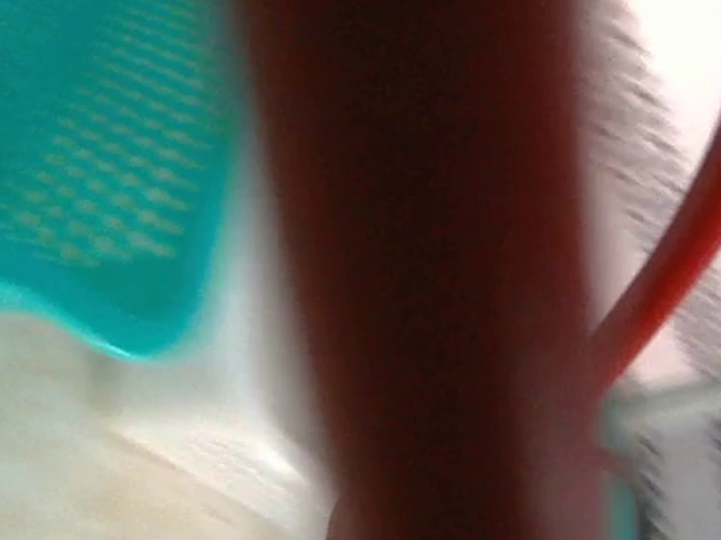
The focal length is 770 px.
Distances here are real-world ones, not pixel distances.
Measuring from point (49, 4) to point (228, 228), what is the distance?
17.5cm

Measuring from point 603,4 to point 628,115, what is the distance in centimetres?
10.9

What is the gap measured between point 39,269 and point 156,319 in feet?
0.130

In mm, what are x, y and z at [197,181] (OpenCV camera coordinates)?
(-57, -31, 279)

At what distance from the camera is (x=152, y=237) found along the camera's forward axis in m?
0.268

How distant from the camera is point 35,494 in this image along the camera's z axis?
30.2 cm

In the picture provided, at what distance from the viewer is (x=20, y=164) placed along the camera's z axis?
1.057 feet

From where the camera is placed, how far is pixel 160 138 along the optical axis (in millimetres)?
306

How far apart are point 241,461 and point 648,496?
73.8cm

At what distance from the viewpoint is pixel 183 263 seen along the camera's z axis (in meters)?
0.254

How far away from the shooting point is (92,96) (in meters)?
0.343

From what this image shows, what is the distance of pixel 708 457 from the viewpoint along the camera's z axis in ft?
2.897

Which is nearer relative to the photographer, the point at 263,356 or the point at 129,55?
the point at 263,356

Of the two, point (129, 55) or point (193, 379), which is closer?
point (193, 379)

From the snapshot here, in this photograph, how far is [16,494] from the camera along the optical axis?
295mm

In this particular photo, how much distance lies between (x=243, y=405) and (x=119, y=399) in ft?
0.322

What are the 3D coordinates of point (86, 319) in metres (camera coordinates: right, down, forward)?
(-0.072, 0.013, 0.211)

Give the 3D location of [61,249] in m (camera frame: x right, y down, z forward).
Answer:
(-0.104, -0.007, 0.281)

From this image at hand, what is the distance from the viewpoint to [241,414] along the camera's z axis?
0.254 meters

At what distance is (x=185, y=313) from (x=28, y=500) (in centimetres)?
11.6
